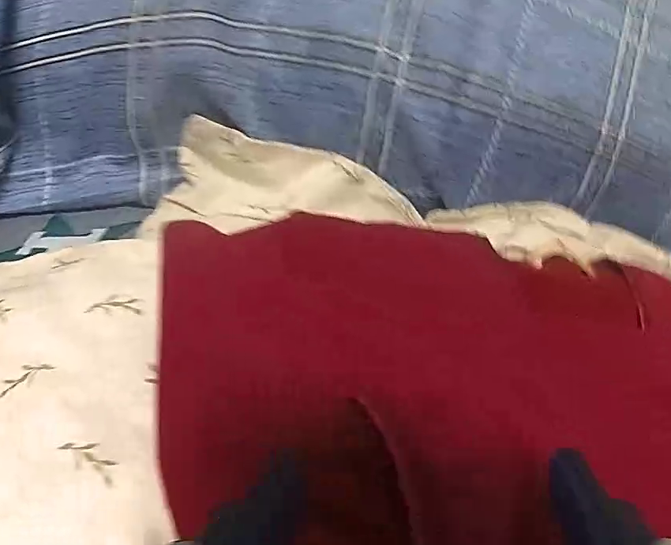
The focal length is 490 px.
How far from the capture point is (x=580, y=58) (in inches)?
10.09

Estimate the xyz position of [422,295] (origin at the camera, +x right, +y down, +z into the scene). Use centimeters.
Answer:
(3.7, 0.9, 20.4)

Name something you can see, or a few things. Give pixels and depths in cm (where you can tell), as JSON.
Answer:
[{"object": "white leaf-print pillow", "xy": [28, 407], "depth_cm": 15.8}, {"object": "red fleece garment", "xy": [501, 360]}]

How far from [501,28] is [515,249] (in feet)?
0.444

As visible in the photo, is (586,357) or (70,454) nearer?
(70,454)

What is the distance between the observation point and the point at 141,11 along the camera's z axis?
0.784ft

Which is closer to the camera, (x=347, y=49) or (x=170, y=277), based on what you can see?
(x=170, y=277)

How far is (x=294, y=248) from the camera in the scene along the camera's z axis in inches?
8.25

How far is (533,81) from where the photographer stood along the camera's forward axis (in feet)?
0.858

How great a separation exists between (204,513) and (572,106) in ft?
0.955

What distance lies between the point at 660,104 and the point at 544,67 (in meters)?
0.093

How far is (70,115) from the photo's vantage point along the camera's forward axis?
0.268 meters

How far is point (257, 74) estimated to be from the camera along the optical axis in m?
0.257

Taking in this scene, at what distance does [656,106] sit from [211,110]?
0.284 metres

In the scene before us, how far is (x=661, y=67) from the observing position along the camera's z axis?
25.5cm

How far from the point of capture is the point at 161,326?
158 millimetres

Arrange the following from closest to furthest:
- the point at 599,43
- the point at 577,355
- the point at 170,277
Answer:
the point at 170,277
the point at 577,355
the point at 599,43

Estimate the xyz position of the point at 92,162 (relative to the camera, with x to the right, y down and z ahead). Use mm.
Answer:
(-162, -75, 286)
